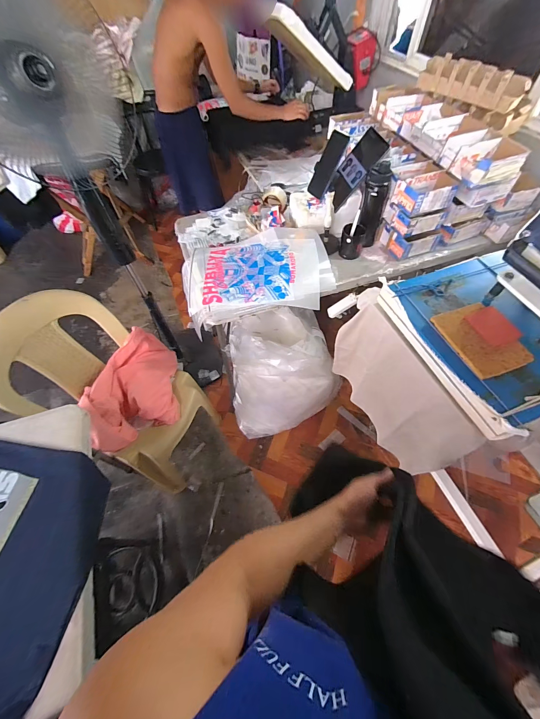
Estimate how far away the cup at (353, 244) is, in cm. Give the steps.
Edges: (351, 223), (345, 259)
Physical size: about 13.7 cm
Size in the image = sqrt((351 - 345)^2 + (259 - 223)^2) = 36 px
Focal length: about 290 px
Distance from the camera = focal length * physical size / size in the image = 290 * 13.7 / 36 = 110.4 cm
